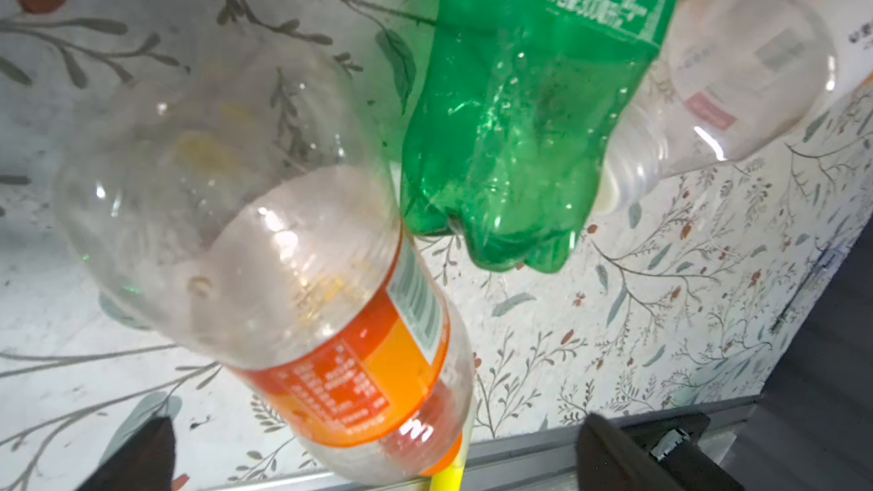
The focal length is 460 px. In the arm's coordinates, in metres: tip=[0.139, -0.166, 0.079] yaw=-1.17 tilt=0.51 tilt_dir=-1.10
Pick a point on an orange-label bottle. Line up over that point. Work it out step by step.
Orange-label bottle: at (320, 312)
Going straight down, the gripper lands at: (344, 404)
Gap right in the picture ≈ -0.005 m
Gap up in the picture ≈ 0.027 m
Picture right, in the arm's axes = (cos(yaw), sin(yaw)) = (cos(-1.17), sin(-1.17)) = (0.390, -0.921)
Picture up, in the arm's axes = (-sin(yaw), cos(yaw)) = (0.921, 0.390)
Move = gap right × picture right + gap up × picture up = -0.005 × (0.390, -0.921) + 0.027 × (0.921, 0.390) = (0.023, 0.015) m
Target = tip + move = (0.139, -0.166) + (0.023, 0.015) = (0.162, -0.151) m
Length of the move = √(0.023² + 0.015²) = 0.027 m
Lined up to begin with (within 0.02 m)? 0.027 ≥ 0.02, so no
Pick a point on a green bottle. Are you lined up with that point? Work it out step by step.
Green bottle: at (552, 22)
Going straight down, the gripper lands at: (344, 404)
Gap right in the picture ≈ 0.072 m
Gap up in the picture ≈ 0.072 m
Picture right, in the arm's axes = (cos(yaw), sin(yaw)) = (cos(-1.17), sin(-1.17)) = (0.390, -0.921)
Picture up, in the arm's axes = (-sin(yaw), cos(yaw)) = (0.921, 0.390)
Move = gap right × picture right + gap up × picture up = 0.072 × (0.390, -0.921) + 0.072 × (0.921, 0.390) = (0.094, -0.038) m
Target = tip + move = (0.139, -0.166) + (0.094, -0.038) = (0.233, -0.204) m
Length of the move = √(0.094² + (-0.038)²) = 0.101 m
Lined up (within 0.02 m)? 0.101 ≥ 0.02, so no
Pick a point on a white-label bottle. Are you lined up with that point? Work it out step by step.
White-label bottle: at (819, 15)
Going straight down, the gripper lands at: (344, 404)
Gap right in the picture ≈ 0.183 m
Gap up in the picture ≈ 0.070 m
Picture right, in the arm's axes = (cos(yaw), sin(yaw)) = (cos(-1.17), sin(-1.17)) = (0.390, -0.921)
Picture up, in the arm's axes = (-sin(yaw), cos(yaw)) = (0.921, 0.390)
Move = gap right × picture right + gap up × picture up = 0.183 × (0.390, -0.921) + 0.070 × (0.921, 0.390) = (0.136, -0.141) m
Target = tip + move = (0.139, -0.166) + (0.136, -0.141) = (0.275, -0.307) m
Length of the move = √(0.136² + (-0.141)²) = 0.196 m
Lined up (within 0.02 m)? 0.196 ≥ 0.02, so no
